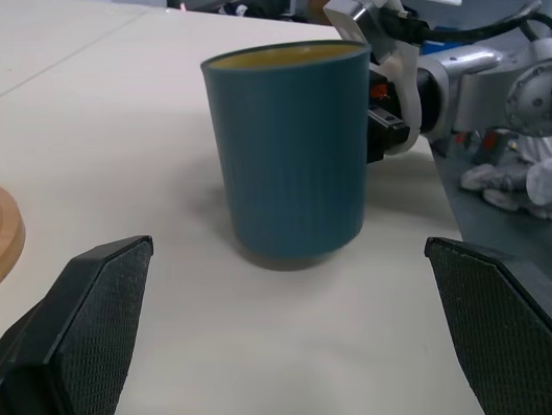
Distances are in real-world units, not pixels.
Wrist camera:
(1) Give me the direct distance from point x=111, y=268 to point x=500, y=286.
Solution: 2.8 in
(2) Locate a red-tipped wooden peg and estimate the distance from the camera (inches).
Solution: not visible
(3) Is point x=244, y=233 less than 10 in out from the lens? (yes/no)
Solution: yes
(4) Can you see a mug? (yes/no)
Solution: yes
